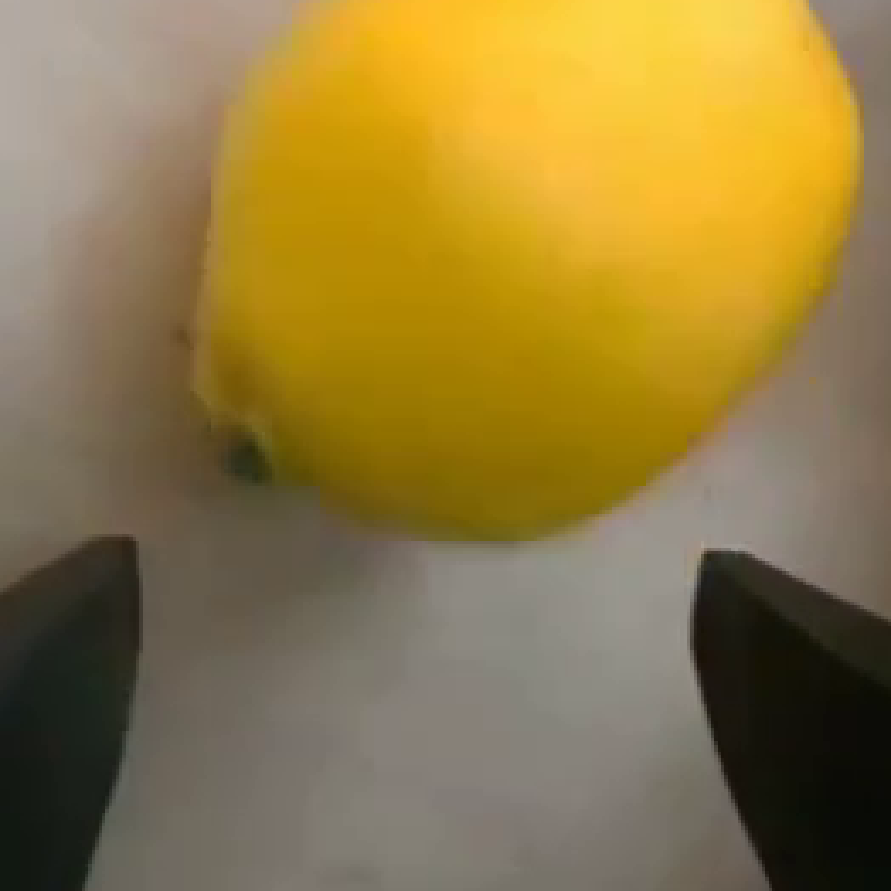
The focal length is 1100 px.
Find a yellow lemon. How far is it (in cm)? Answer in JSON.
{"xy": [525, 202], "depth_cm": 8.6}
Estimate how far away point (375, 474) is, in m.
0.094
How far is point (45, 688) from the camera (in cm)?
7.8
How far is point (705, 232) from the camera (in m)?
0.089
